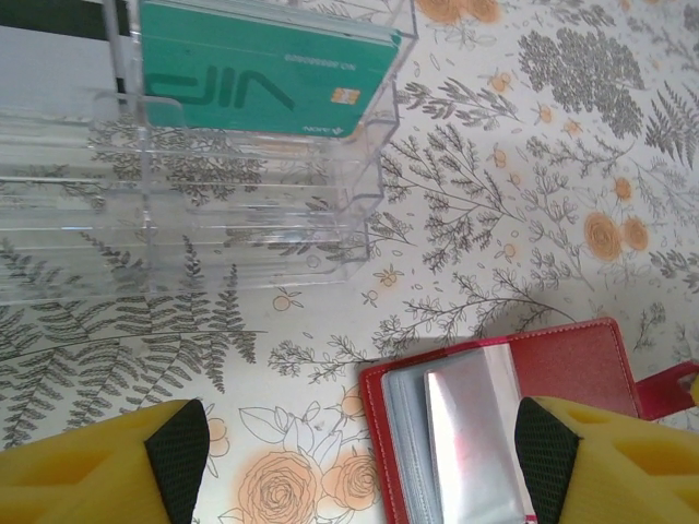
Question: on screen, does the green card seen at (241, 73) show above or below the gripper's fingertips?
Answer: above

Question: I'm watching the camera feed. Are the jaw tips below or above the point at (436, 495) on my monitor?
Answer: above

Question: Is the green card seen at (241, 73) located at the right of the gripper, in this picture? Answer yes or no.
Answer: no

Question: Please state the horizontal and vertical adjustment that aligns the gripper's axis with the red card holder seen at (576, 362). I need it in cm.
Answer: right 13.0; down 9.2

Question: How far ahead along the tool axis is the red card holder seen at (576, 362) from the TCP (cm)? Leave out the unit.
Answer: 13.1

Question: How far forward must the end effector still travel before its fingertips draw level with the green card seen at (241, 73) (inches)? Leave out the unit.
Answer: 3.8

